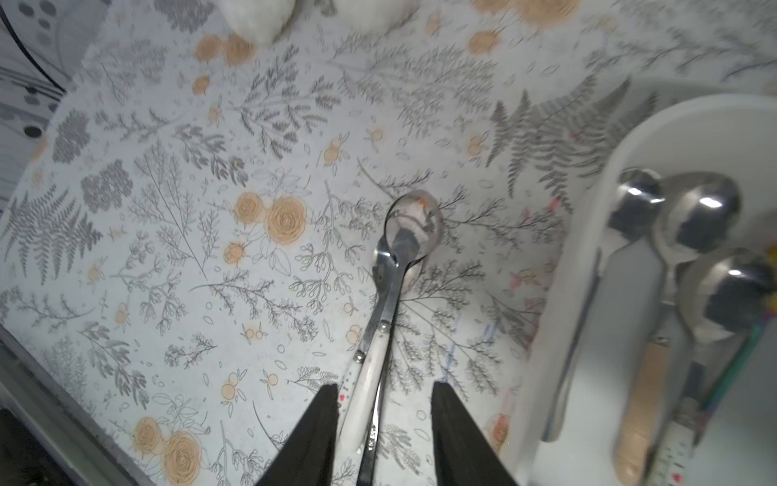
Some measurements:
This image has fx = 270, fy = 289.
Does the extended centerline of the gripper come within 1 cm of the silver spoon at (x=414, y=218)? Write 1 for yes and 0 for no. 0
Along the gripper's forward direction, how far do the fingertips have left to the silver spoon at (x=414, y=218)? Around 130 mm.
